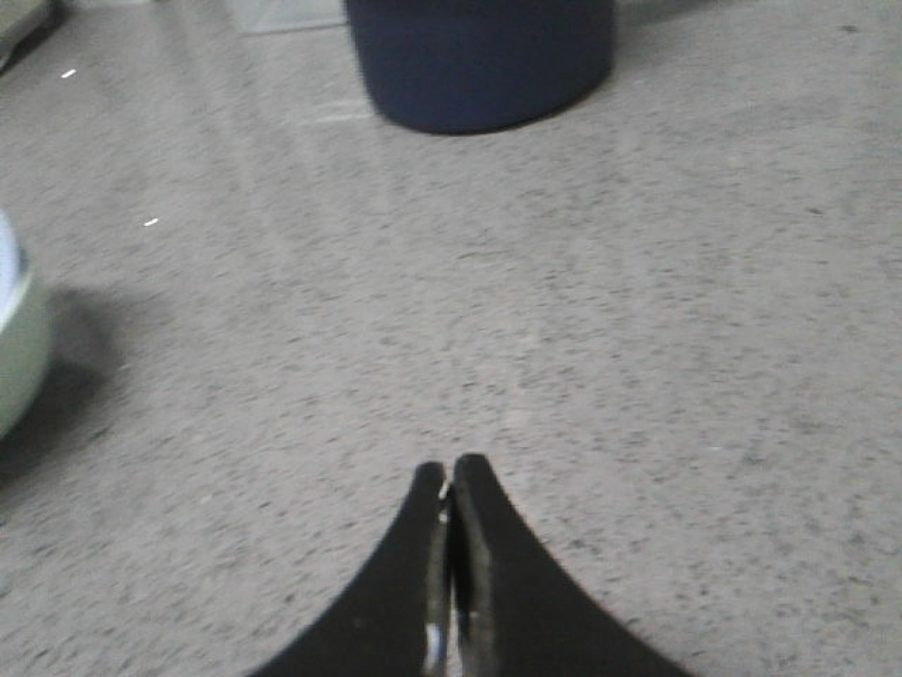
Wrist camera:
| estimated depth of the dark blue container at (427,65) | 37.6 cm |
